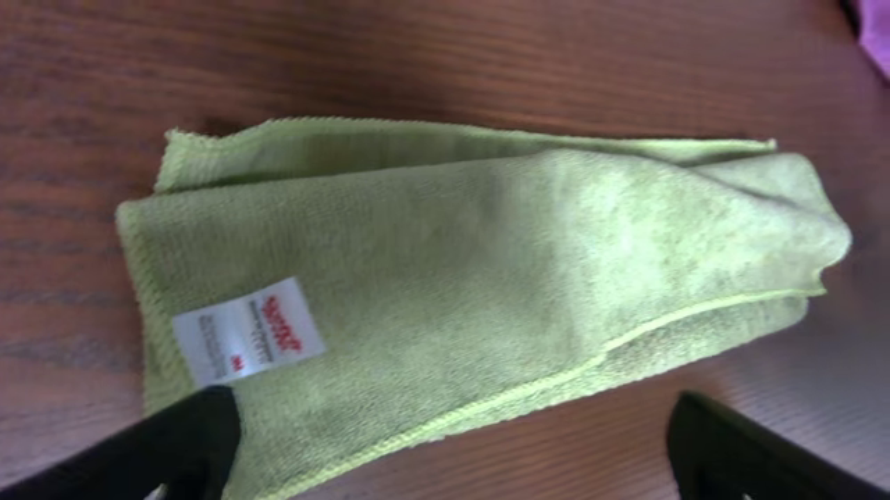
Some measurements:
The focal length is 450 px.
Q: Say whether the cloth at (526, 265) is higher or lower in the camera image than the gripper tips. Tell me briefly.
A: The cloth at (526, 265) is higher in the camera image.
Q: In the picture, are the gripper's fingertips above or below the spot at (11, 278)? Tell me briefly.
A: In the picture, the gripper's fingertips are below the spot at (11, 278).
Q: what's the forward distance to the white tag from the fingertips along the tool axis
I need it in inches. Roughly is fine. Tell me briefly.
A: About 1 inch.
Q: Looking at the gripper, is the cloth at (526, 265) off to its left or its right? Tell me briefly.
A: Going by the photo, right.
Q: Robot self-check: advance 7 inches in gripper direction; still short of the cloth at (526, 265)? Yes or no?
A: No
